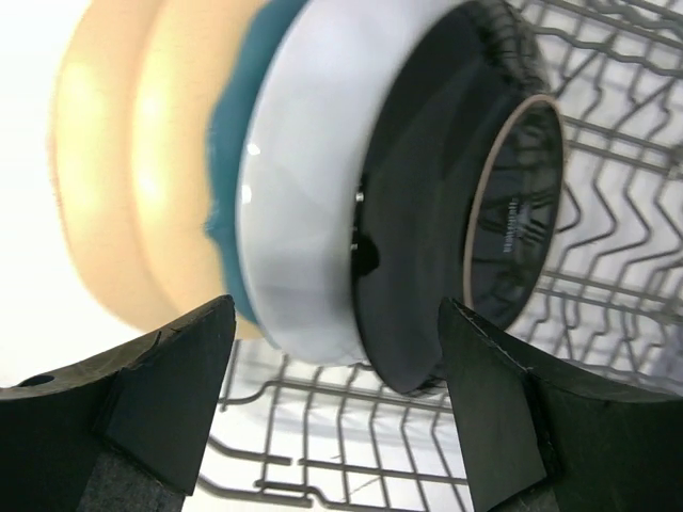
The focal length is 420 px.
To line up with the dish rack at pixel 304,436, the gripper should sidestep left.
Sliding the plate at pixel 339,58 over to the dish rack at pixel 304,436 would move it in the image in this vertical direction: down.
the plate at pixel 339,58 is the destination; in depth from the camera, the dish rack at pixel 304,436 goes closer
